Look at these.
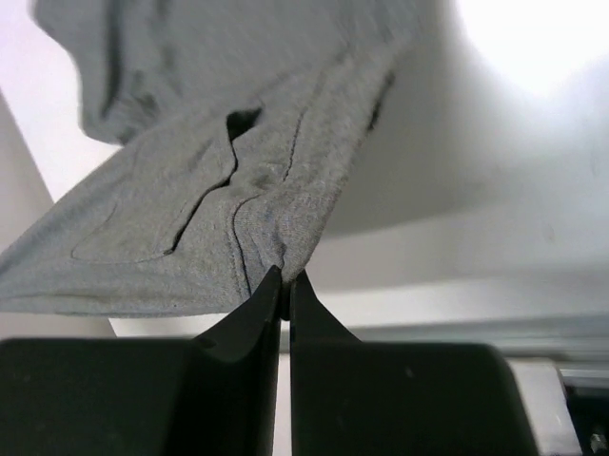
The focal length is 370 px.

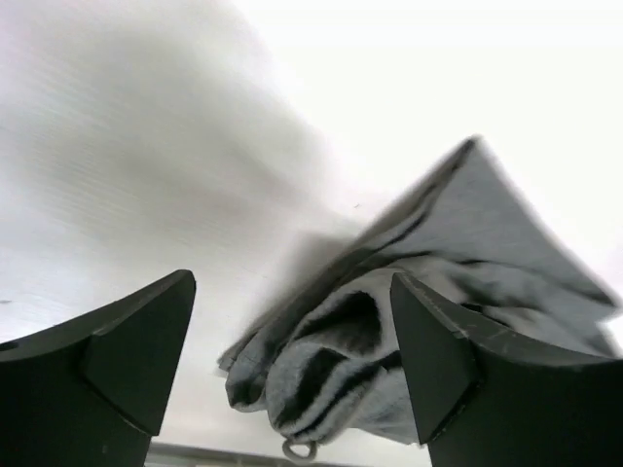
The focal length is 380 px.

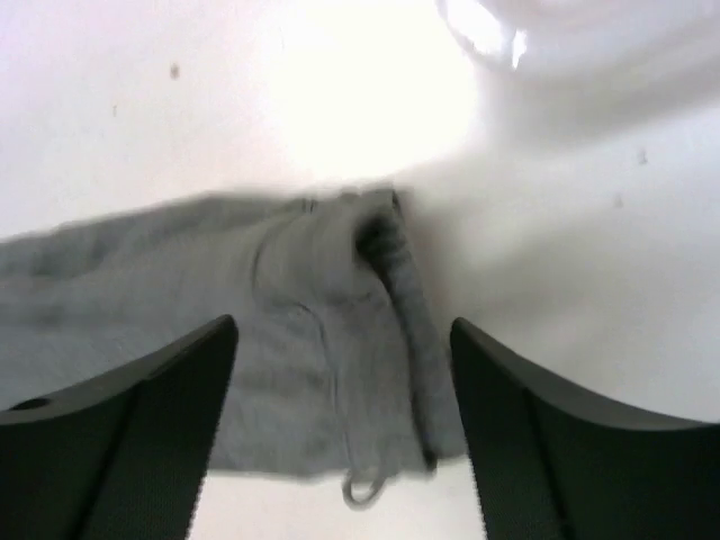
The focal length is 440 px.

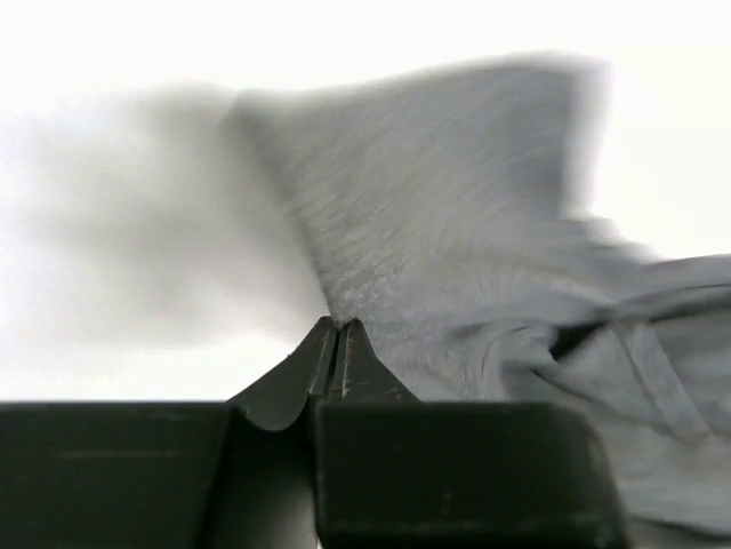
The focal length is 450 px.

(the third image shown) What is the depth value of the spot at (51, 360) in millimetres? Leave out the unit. 319
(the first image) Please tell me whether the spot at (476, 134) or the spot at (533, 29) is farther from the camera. spot at (476, 134)
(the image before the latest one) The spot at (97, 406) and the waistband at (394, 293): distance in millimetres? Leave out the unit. 161
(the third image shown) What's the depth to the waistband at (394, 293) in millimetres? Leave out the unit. 223
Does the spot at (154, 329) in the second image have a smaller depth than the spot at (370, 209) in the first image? Yes
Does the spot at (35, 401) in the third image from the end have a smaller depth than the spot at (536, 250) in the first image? Yes
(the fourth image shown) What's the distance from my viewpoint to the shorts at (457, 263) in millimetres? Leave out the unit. 268
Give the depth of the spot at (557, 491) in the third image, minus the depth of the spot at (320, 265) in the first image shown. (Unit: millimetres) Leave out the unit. -285
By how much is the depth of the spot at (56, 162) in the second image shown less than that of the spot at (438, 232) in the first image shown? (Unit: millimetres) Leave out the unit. 92
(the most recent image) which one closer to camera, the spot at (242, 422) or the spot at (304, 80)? spot at (242, 422)
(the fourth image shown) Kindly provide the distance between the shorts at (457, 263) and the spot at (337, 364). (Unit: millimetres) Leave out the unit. 179
